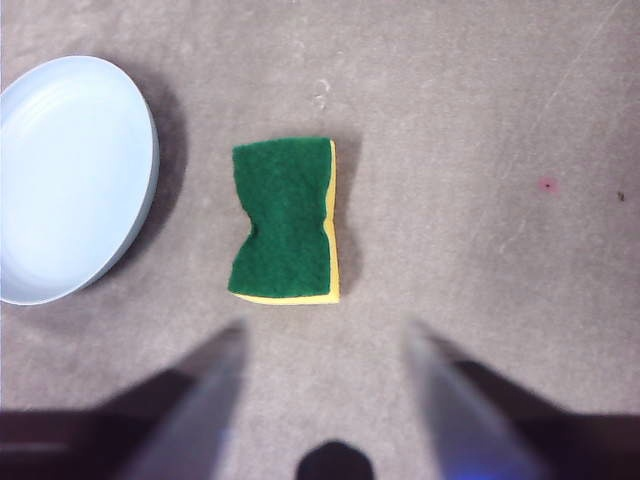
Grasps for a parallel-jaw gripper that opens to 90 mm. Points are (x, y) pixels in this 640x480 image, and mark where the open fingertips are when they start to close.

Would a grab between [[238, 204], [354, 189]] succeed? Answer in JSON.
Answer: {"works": true}

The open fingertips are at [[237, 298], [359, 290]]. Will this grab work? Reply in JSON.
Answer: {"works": false, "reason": "off_balance"}

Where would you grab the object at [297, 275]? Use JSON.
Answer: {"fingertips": [[240, 230], [355, 222]]}

